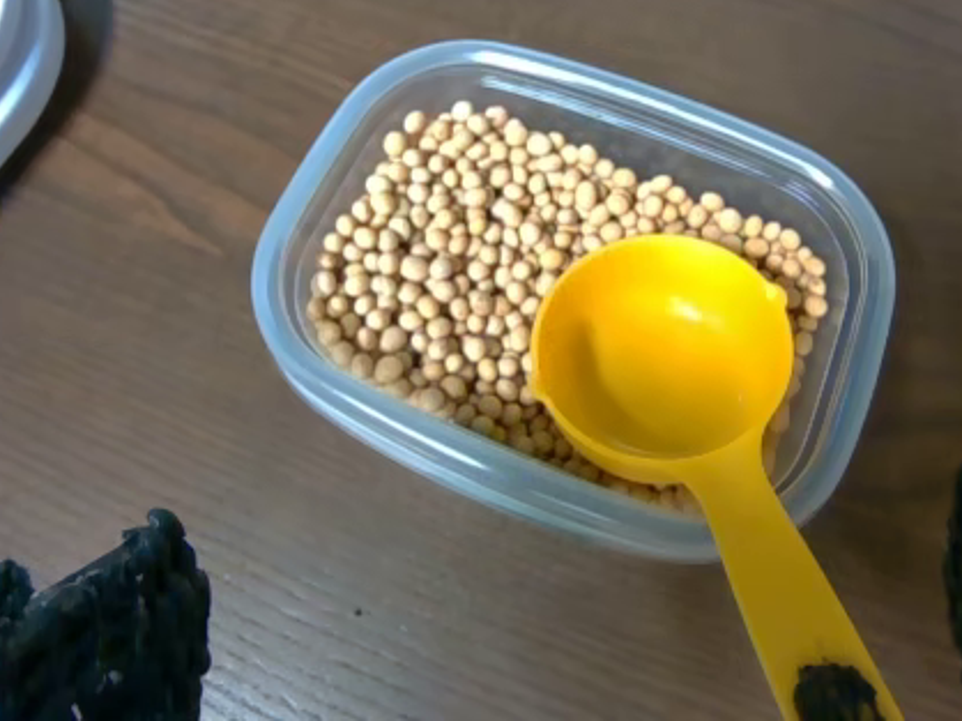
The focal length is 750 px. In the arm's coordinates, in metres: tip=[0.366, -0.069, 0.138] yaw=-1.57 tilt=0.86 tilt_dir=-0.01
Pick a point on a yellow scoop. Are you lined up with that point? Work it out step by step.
Yellow scoop: pixel (663, 344)
Spot straight below the gripper: (542, 615)
Error right in the image ~ 0.034 m
Error up in the image ~ 0.071 m
Image right, in the arm's axes = (cos(yaw), sin(yaw)) = (cos(-1.57), sin(-1.57)) = (0.001, -1.000)
Image up, in the arm's axes = (-sin(yaw), cos(yaw)) = (1.000, 0.001)
Move = error right * image right + error up * image up = 0.034 * (0.001, -1.000) + 0.071 * (1.000, 0.001) = (0.071, -0.034) m
Target = tip + move = (0.366, -0.069) + (0.071, -0.034) = (0.437, -0.103) m
Distance to move = sqrt(0.071**2 + (-0.034)**2) = 0.079 m
Lined up (within 0.02 m)? 0.079 >= 0.02, so no
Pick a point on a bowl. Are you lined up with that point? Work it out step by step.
Bowl: pixel (663, 134)
Spot straight below the gripper: (542, 615)
Error right in the image ~ 0.034 m
Error up in the image ~ 0.129 m
Image right, in the arm's axes = (cos(yaw), sin(yaw)) = (cos(-1.57), sin(-1.57)) = (0.001, -1.000)
Image up, in the arm's axes = (-sin(yaw), cos(yaw)) = (1.000, 0.001)
Move = error right * image right + error up * image up = 0.034 * (0.001, -1.000) + 0.129 * (1.000, 0.001) = (0.129, -0.034) m
Target = tip + move = (0.366, -0.069) + (0.129, -0.034) = (0.495, -0.103) m
Distance to move = sqrt(0.129**2 + (-0.034)**2) = 0.133 m
Lined up (within 0.02 m)? 0.133 >= 0.02, so no
